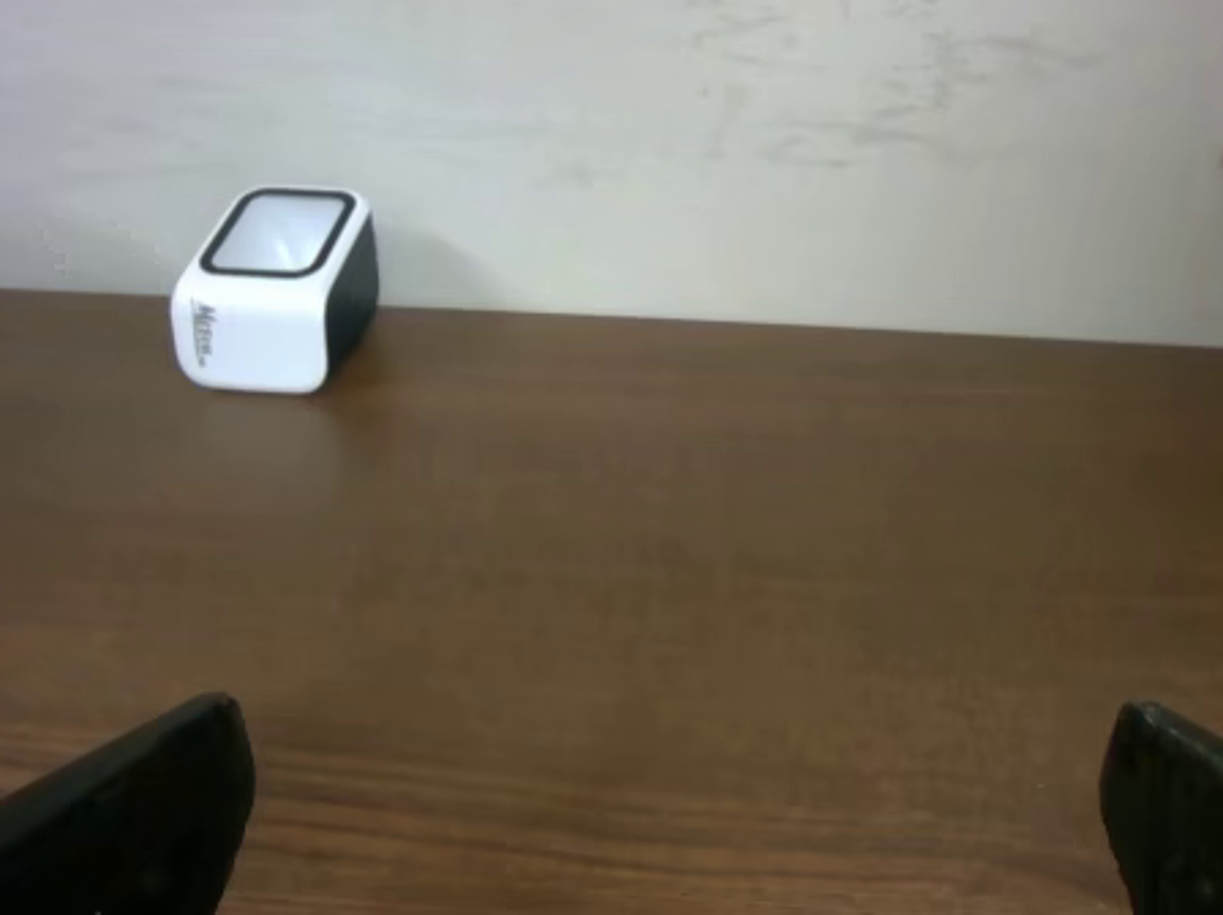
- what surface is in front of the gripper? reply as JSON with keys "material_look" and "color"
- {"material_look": "wood grain", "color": "brown"}
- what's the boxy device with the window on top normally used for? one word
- Scanning
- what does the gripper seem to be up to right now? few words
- Open and empty, possibly approaching an object
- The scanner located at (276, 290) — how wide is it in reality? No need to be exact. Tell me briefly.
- roughly 5 inches
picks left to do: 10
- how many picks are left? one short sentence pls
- There are 10 picks left.
